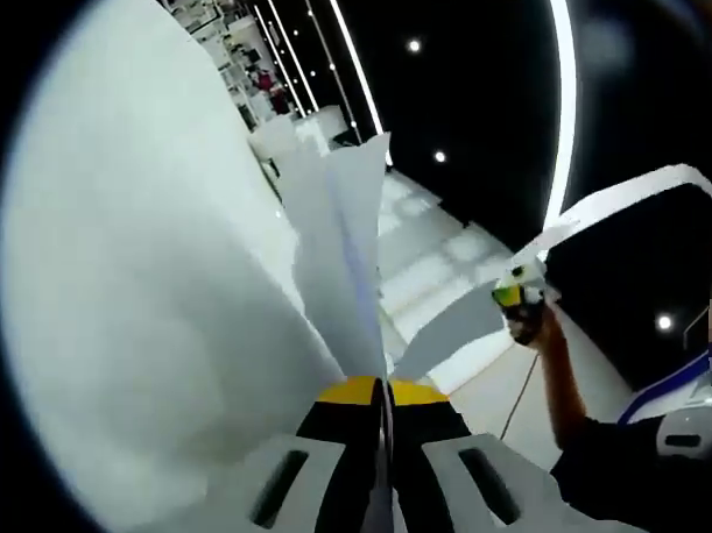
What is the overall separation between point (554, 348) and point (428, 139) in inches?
149.00

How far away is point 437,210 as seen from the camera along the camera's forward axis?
3.693 m

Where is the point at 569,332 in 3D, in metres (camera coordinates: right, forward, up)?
(2.306, 1.858, -0.740)

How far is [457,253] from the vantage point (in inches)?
121.14

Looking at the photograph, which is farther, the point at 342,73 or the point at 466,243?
the point at 342,73

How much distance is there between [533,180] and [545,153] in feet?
1.335

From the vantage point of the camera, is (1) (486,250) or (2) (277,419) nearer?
(2) (277,419)

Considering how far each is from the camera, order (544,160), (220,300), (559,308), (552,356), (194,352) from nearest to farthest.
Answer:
(194,352), (220,300), (552,356), (544,160), (559,308)

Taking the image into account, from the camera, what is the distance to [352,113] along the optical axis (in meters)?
4.715

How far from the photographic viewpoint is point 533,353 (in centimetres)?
194.8

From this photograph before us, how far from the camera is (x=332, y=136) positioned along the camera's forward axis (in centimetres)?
497.8

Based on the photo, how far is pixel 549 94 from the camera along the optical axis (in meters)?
1.258

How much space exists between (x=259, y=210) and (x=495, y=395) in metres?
2.508

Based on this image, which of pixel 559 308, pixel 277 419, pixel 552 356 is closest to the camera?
pixel 277 419

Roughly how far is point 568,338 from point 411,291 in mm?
1994

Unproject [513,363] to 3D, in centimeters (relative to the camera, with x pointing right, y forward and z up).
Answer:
(157.3, 198.0, -100.3)

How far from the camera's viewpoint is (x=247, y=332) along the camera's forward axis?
0.456 feet

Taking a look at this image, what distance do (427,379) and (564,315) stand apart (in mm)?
1750

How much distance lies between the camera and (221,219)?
0.190 meters

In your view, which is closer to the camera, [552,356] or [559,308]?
[552,356]

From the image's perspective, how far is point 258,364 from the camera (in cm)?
12.8

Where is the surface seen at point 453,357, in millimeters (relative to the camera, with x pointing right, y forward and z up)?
(998, 2280, -955)

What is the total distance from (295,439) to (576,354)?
2.961 meters
